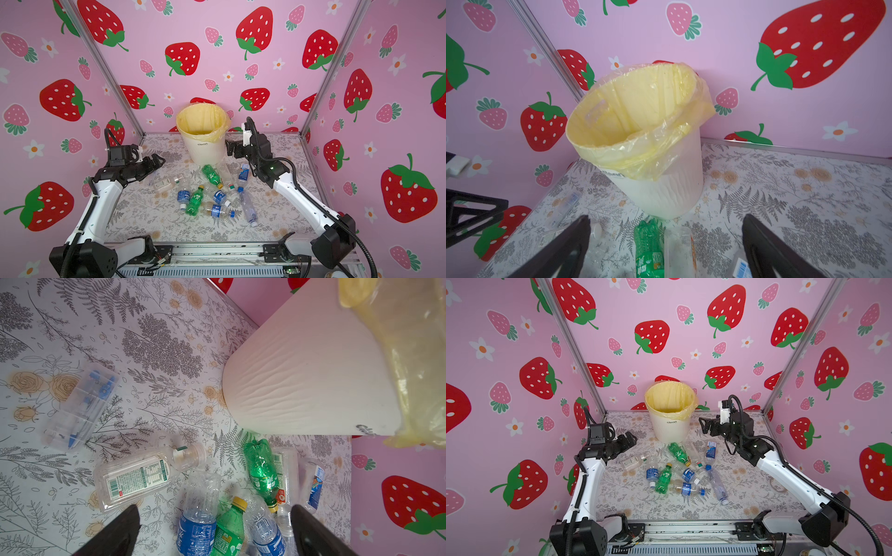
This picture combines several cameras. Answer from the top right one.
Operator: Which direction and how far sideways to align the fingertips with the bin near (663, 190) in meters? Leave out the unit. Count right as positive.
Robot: -0.003
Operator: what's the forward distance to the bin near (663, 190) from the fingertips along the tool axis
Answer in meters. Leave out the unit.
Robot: 0.171
